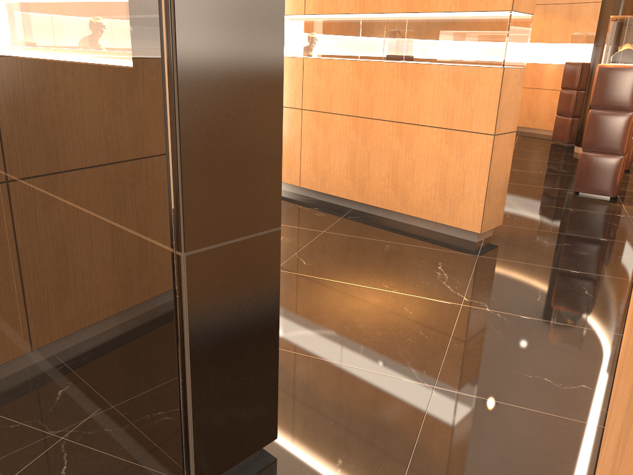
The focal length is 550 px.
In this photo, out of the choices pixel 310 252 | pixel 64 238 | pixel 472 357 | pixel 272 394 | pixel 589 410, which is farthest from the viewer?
pixel 310 252

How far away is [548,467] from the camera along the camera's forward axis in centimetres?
215

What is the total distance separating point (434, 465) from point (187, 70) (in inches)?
67.0

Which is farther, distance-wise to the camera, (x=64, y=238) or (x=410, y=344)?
(x=410, y=344)

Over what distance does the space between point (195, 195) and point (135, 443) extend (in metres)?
0.76

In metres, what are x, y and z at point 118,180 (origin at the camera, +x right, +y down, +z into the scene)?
(-0.51, -0.15, 1.40)

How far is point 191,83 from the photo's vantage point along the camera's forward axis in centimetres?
149

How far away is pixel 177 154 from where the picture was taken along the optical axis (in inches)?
60.1

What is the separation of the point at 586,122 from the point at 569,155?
3195 mm

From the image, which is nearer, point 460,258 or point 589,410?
point 589,410

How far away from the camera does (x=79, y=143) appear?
4.21ft

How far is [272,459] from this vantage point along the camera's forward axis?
214 centimetres

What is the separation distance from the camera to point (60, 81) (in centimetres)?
121

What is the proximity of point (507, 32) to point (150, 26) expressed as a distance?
137 inches

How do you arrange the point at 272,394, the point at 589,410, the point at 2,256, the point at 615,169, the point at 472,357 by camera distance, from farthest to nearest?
the point at 615,169 > the point at 472,357 > the point at 589,410 > the point at 272,394 > the point at 2,256

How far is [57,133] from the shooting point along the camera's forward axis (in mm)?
1230

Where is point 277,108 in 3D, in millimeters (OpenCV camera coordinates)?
(-123, -411, 1747)

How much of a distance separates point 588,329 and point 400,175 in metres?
2.27

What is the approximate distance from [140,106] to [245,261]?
24.2 inches

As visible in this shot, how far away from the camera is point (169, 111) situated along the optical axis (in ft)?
4.92

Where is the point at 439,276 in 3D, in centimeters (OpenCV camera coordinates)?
(89, 28, 398)

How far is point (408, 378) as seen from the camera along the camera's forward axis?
2.71 m

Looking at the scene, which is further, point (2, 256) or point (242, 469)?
point (242, 469)
